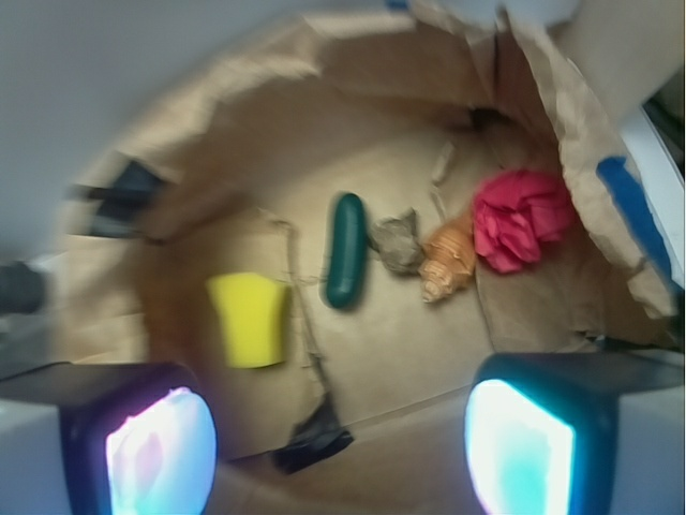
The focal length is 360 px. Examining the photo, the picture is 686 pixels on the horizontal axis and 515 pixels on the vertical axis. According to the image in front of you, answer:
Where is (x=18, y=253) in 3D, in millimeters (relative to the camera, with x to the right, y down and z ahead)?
(-246, -7, 264)

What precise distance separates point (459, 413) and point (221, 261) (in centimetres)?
17.8

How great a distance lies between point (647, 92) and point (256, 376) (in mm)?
299

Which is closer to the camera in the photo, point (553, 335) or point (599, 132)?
point (599, 132)

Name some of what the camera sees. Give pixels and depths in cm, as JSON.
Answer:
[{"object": "plastic pickle", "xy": [345, 250], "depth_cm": 21.1}, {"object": "rolled-down brown paper bag", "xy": [268, 86], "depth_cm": 18.3}, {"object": "tan spiral seashell", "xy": [448, 260], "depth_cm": 19.8}, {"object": "yellow sponge wedge", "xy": [250, 318], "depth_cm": 20.1}]

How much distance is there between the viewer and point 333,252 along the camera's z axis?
21.4cm

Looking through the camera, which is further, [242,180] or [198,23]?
[242,180]

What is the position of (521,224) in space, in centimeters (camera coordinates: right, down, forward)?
(10.5, -2.1, 18.6)

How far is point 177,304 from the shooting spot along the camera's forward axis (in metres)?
0.23

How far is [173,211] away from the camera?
23.3cm

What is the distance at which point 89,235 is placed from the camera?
0.14 meters

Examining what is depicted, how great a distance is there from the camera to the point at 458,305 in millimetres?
216

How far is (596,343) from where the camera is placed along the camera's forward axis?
0.612 feet

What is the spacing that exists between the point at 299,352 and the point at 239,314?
43mm

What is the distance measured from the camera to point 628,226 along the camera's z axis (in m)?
0.11

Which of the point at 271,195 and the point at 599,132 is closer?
the point at 599,132

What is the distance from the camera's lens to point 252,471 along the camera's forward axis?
211mm

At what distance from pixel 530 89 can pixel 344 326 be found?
15.9 cm
